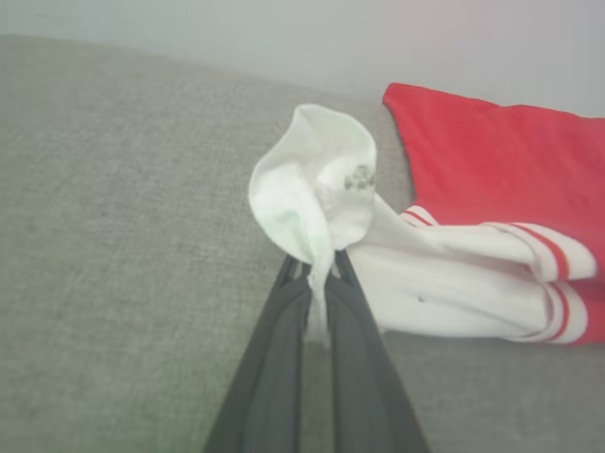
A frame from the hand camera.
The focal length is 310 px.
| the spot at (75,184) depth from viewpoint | 16 centimeters. |
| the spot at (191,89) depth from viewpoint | 23 centimeters. |
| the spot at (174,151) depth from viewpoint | 18 centimeters. |
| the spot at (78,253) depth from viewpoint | 13 centimeters. |
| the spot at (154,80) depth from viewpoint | 24 centimeters. |
